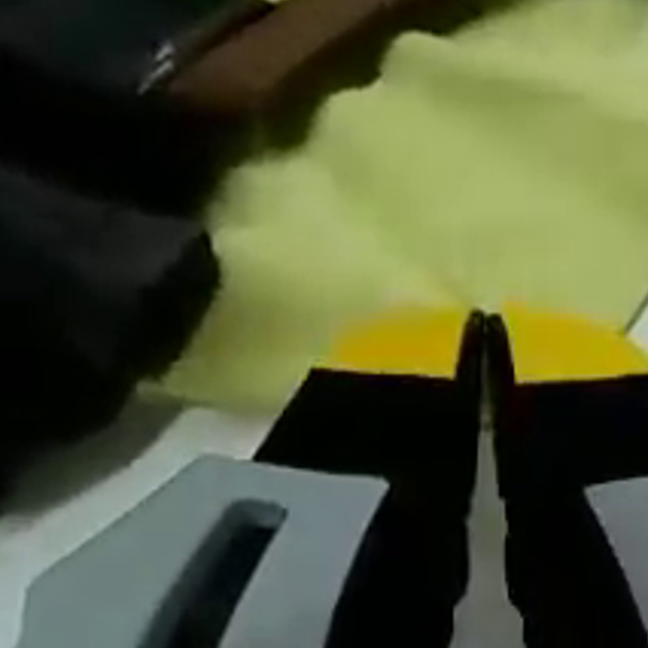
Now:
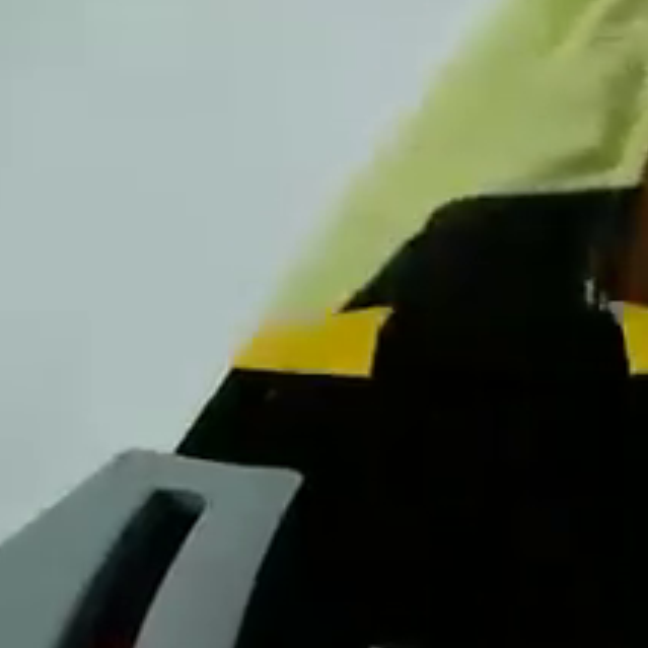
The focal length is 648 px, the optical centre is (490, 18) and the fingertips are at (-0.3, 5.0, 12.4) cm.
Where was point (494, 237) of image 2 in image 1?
out of view
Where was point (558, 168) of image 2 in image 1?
out of view
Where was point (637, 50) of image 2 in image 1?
out of view
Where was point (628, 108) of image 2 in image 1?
out of view
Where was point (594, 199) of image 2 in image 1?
out of view
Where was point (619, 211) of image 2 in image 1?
[242, 14]
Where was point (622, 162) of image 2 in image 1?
out of view
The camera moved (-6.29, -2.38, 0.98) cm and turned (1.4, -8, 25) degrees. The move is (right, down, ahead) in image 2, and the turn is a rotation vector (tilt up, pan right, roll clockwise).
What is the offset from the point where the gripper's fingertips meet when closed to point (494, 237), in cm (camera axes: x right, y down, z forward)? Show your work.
Match in image 1: out of view, so can't triangulate
Estimated depth ≈ 12.5 cm
Right of the camera ≈ 0.1 cm
Down from the camera ≈ 4.4 cm
Offset = (right, down, depth) - fingertips = (0.1, 4.4, 12.5) - (-0.3, 5.0, 12.4) = (0.4, -0.6, 0.1) cm
Between the fingers? yes
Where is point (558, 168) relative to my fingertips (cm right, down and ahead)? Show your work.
Match in image 1: out of view, so can't triangulate
Estimated depth ≈ 15.5 cm
Right of the camera = (x - centre x) × depth / focal length = (558 - 490) × 15.5 / 648 = 1.6 cm
Down from the camera = (y - centre y) × depth / focal length = (168 - 18) × 15.5 / 648 = 3.6 cm
Offset = (right, down, depth) - fingertips = (1.6, 3.6, 15.5) - (-0.3, 5.0, 12.4) = (1.9, -1.4, 3.1) cm
Between the fingers? no
